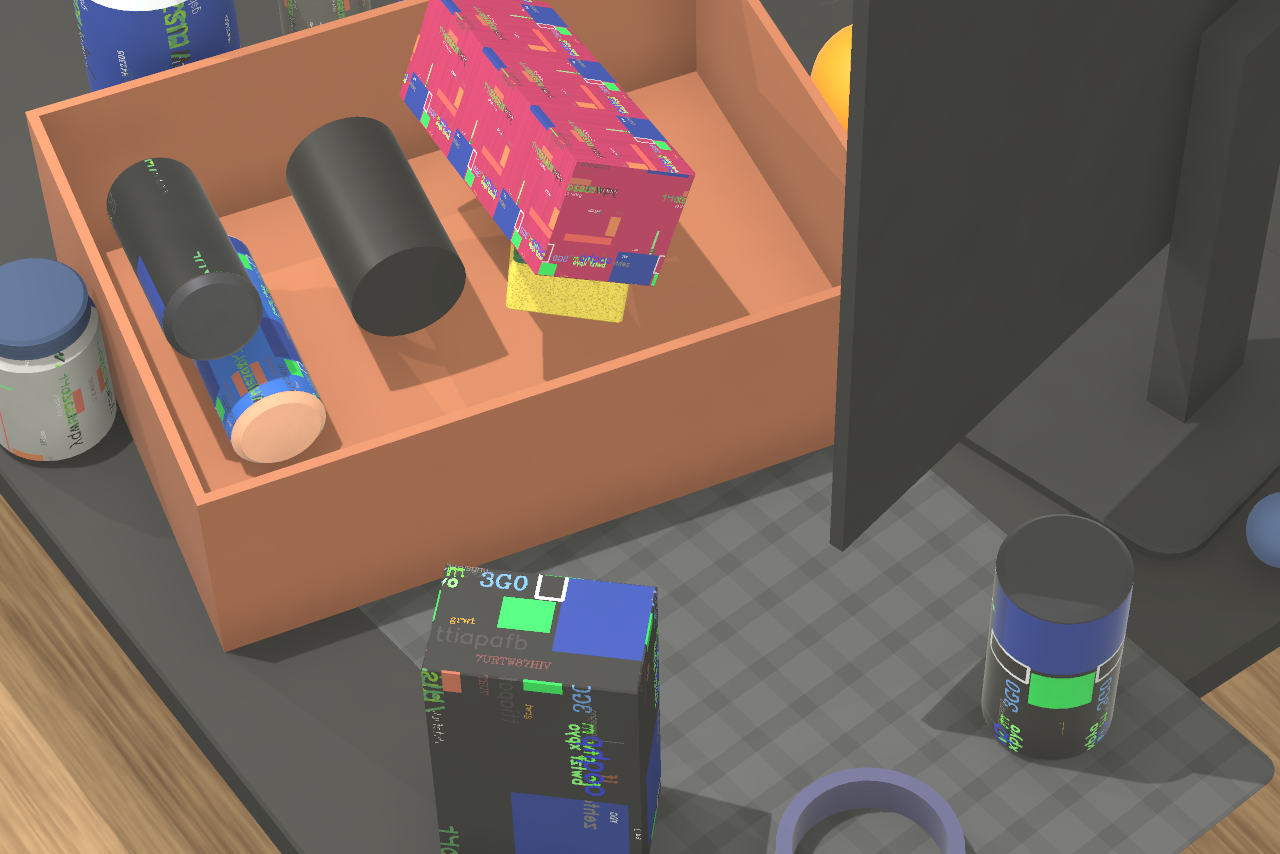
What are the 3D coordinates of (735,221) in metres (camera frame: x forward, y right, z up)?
(1.914, 0.055, 0.118)

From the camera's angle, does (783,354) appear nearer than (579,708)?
No

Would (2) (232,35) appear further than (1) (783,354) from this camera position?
Yes

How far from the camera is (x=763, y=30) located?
185.2cm

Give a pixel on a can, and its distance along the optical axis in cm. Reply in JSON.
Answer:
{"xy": [1056, 636], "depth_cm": 159.0}

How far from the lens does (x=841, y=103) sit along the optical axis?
1908 mm

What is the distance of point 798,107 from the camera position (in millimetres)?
1837

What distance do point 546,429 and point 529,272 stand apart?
0.365ft

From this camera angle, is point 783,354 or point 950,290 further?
point 783,354

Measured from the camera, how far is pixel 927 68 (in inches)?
54.97

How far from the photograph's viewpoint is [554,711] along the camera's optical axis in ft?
4.999

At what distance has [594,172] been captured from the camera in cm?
167.1

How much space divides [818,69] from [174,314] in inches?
16.69

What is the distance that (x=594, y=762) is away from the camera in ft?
5.087

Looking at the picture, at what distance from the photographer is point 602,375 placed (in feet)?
5.533

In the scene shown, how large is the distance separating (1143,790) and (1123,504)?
175 millimetres

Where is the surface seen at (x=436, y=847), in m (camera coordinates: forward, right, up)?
(1.646, -0.100, -0.207)

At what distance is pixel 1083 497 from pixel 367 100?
0.468m
